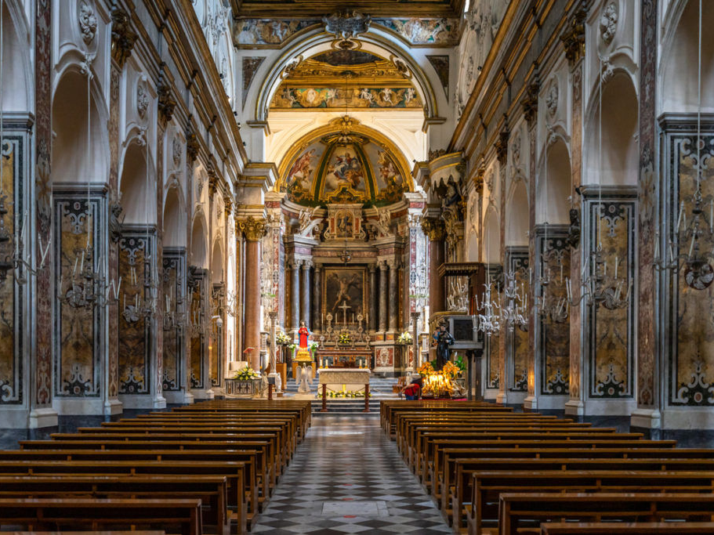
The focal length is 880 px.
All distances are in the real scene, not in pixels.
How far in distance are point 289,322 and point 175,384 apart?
20.2m

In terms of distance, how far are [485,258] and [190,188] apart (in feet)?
24.1

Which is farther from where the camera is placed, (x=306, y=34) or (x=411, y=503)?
(x=306, y=34)

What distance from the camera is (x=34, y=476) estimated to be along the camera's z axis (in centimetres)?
538

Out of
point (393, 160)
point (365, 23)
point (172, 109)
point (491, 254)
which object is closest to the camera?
point (172, 109)

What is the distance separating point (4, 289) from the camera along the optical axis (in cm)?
844

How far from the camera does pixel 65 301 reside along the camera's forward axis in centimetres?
1021

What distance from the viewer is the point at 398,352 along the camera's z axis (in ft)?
122

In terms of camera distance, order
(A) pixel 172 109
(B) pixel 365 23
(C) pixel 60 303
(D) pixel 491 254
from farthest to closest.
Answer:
(B) pixel 365 23, (D) pixel 491 254, (A) pixel 172 109, (C) pixel 60 303

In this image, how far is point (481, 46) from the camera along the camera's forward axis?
73.2 ft

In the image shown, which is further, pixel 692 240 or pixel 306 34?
pixel 306 34

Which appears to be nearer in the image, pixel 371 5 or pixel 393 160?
pixel 371 5

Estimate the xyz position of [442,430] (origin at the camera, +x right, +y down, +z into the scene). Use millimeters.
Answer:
(971, 1854, 9990)

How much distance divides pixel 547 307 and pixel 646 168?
5.09m

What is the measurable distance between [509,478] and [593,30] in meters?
8.35

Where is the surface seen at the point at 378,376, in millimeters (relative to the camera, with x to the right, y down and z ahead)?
(892, 4602, 37077)

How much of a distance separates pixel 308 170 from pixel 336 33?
40.3 feet

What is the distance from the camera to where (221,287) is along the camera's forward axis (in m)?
25.1

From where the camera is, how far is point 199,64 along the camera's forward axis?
64.7 feet

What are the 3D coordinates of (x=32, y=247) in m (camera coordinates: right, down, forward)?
(-3.22, -0.19, 8.67)

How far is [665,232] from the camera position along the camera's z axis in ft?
29.6

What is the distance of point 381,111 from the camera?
114ft

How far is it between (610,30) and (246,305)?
68.9 ft
